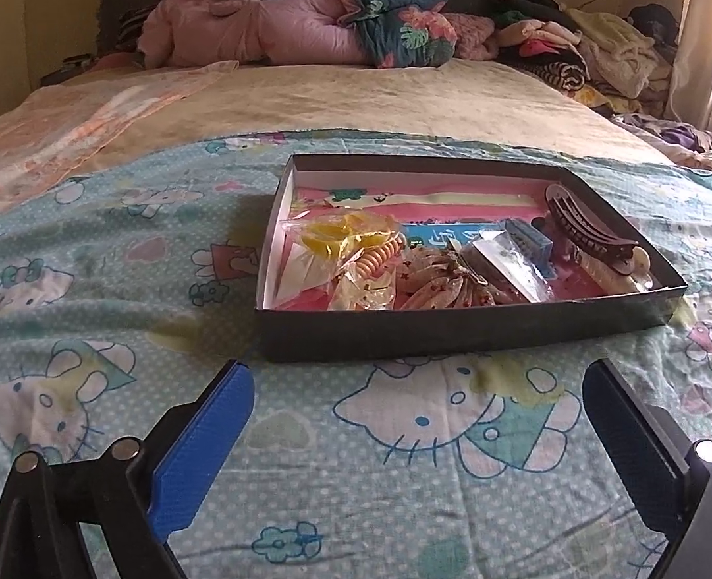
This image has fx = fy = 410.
distance camera the point at (140,281)

10.9 inches.

distance camera the bed at (351,111)

25.4 inches.

distance camera the cartoon-cat sheet at (87,362)

8.2 inches.

distance camera the point at (228,156)

18.2 inches.

distance camera the point at (171,503)

2.7 inches.

distance camera the point at (270,70)

40.7 inches.

How far apart are the point at (228,156) and the cartoon-cat sheet at (87,362) in real space, point to point?

12.9 inches.

For this image, is the camera closer to the point at (525,370) or not, when compared with the point at (132,429)? Yes or no?

No.

